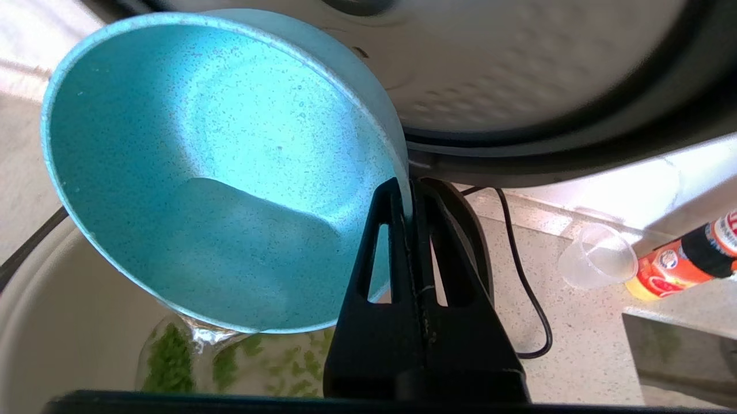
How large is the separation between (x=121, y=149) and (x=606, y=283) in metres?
0.537

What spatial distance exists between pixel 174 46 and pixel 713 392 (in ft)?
3.357

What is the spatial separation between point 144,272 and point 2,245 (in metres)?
0.305

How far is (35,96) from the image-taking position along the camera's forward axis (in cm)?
42.9

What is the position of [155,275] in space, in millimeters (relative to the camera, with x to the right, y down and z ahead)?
(-89, 28, 153)

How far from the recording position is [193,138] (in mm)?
162

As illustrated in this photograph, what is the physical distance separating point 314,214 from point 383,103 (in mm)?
83

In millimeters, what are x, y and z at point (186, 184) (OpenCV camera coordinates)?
(-85, -11, 170)

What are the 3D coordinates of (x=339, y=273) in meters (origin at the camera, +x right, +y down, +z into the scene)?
(-0.014, 0.029, 0.165)

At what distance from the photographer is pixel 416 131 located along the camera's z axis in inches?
9.61

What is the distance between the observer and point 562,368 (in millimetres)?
424

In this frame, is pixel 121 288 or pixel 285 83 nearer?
pixel 285 83

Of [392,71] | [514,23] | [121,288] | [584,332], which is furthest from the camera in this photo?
[584,332]

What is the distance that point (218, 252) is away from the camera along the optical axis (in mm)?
169

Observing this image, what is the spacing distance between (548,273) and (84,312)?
1.647 ft

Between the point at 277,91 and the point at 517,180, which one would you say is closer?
the point at 277,91

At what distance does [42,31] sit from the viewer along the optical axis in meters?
0.368

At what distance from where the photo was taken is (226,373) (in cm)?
27.9

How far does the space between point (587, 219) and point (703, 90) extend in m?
0.457

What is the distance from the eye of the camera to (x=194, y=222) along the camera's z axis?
16.9 cm

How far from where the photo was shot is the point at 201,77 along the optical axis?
0.466ft

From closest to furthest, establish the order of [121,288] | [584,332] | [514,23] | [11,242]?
[514,23] → [121,288] → [11,242] → [584,332]

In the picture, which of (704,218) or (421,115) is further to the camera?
(704,218)
